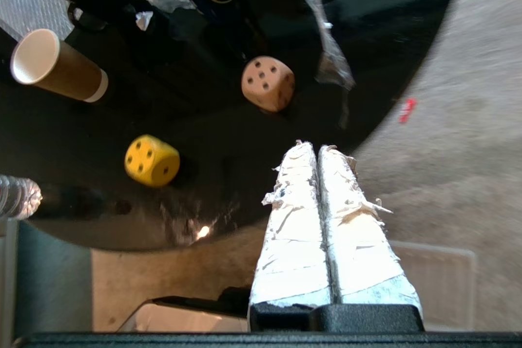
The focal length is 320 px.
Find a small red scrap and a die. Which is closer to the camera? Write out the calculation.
Small red scrap: at (405, 117), depth ≈ 80.5 cm
Die: at (269, 84), depth ≈ 38.5 cm
Compare the depths: 38.5 < 80.5
Closer: die
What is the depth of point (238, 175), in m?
0.423
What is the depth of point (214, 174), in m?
0.435
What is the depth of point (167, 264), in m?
0.915
